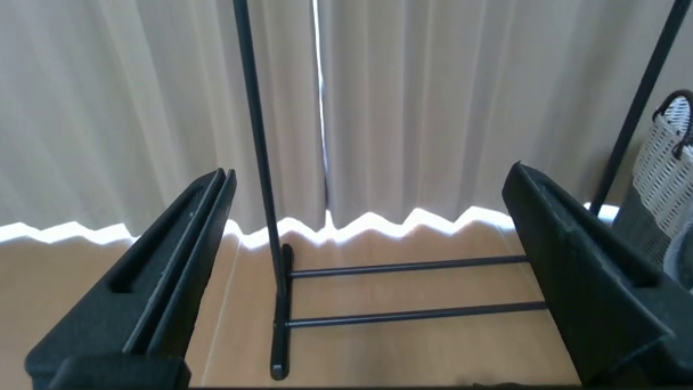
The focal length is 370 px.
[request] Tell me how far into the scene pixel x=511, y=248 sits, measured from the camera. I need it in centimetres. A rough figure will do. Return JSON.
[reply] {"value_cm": 114}
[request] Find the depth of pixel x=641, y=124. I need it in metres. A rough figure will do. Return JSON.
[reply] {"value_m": 0.95}
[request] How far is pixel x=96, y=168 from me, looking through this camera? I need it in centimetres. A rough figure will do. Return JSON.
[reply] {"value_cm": 100}
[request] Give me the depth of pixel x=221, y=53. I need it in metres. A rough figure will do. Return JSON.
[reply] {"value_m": 0.83}
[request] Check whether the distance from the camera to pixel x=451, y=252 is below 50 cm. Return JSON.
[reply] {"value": false}
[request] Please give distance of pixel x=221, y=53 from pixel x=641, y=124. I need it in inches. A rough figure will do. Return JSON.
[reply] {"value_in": 41}
